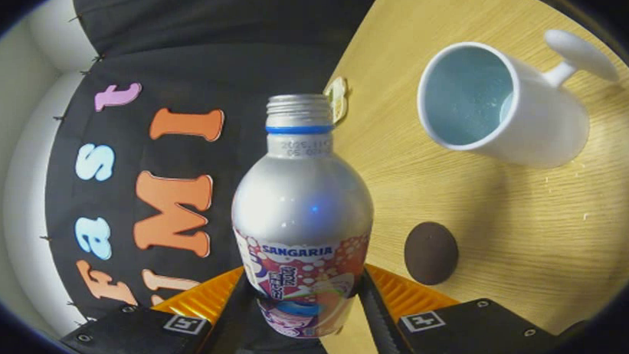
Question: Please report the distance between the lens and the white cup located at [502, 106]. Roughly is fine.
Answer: Roughly 119 millimetres.

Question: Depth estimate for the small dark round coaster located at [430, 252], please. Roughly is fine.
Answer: Roughly 215 millimetres.

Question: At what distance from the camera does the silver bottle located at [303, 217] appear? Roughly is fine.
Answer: Roughly 89 millimetres.

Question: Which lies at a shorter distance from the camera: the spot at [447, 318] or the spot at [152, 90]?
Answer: The spot at [447, 318].

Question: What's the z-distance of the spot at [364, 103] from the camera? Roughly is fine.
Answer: Roughly 391 millimetres.

